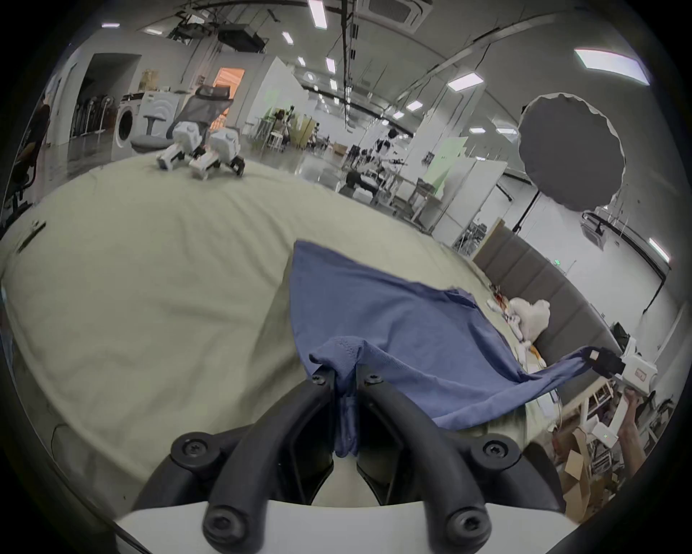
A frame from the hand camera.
Need the farther of point [238, 265] and point [275, 227] from the camera.
point [275, 227]

Need the farther of point [232, 135] and point [458, 331] from the camera.
point [232, 135]

Need the farther of point [212, 191] and point [416, 268] from the camera.
point [416, 268]

